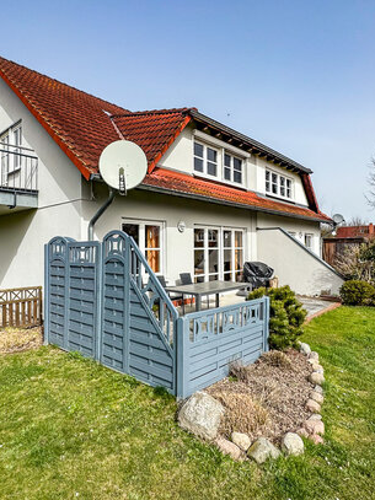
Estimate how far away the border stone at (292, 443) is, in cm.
286.9
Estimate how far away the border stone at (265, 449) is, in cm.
280.7
